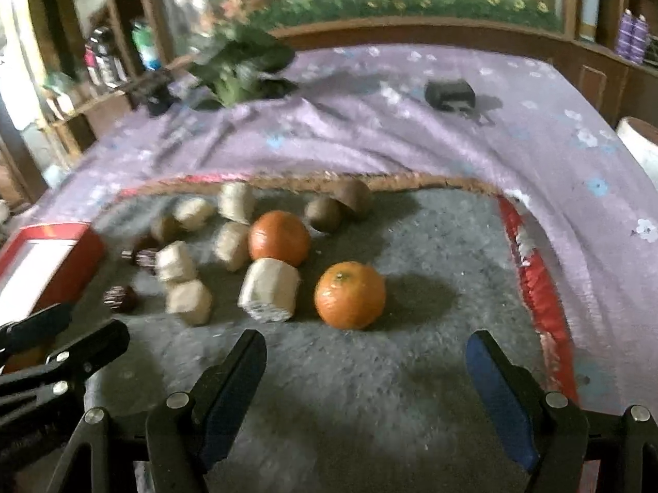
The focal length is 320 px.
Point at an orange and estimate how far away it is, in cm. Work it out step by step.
Position in the image: (351, 295)
Endpoints: (314, 295), (385, 295)
Size in the image = 385 - 314 = 71 px
Real size: about 3.3 cm
Distance from the camera = focal length * real size / size in the image = 320 * 3.3 / 71 = 14.9 cm
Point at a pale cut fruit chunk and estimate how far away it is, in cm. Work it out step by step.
Position in the image: (270, 283)
Endpoints: (242, 286), (295, 295)
Size in the image = sqrt((295 - 242)^2 + (295 - 286)^2) = 54 px
Real size: about 2.7 cm
Distance from the camera = focal length * real size / size in the image = 320 * 2.7 / 54 = 16.0 cm
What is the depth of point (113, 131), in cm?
45.5
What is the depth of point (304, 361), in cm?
14.6
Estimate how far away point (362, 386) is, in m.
0.135
